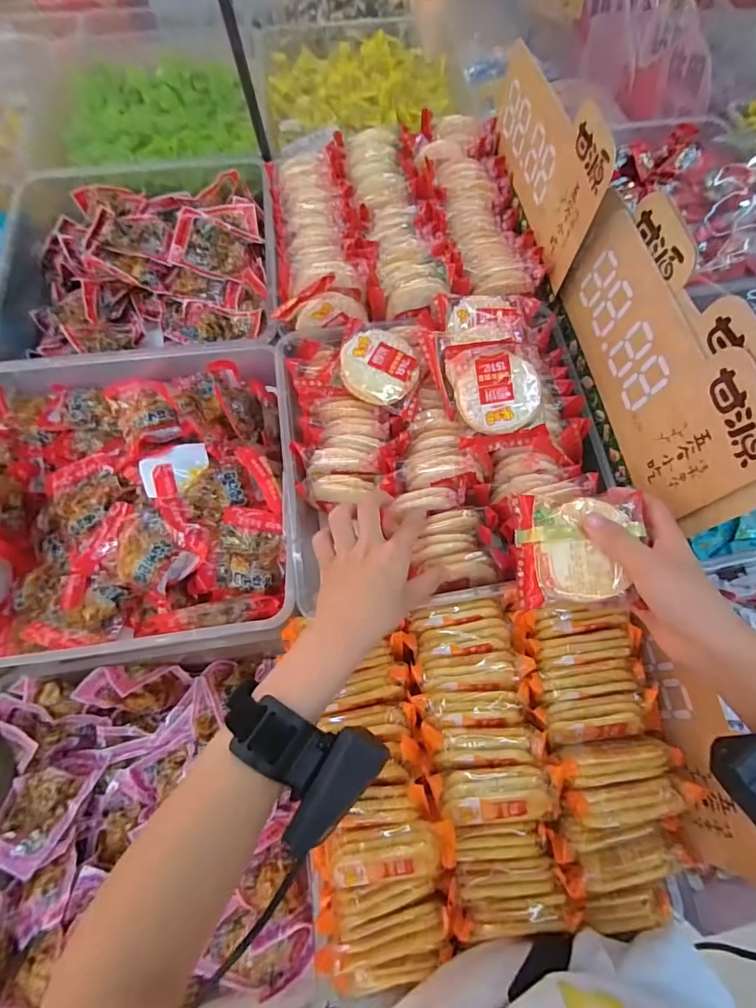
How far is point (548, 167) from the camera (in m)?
0.485
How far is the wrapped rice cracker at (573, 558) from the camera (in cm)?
35.0
